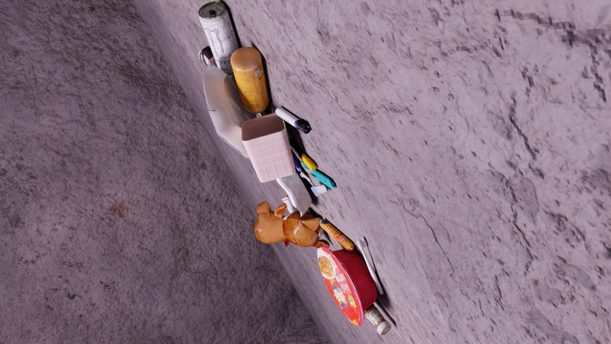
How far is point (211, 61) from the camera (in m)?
1.157
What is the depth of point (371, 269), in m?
0.895
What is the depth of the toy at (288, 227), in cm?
117.6
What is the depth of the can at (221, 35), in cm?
90.0
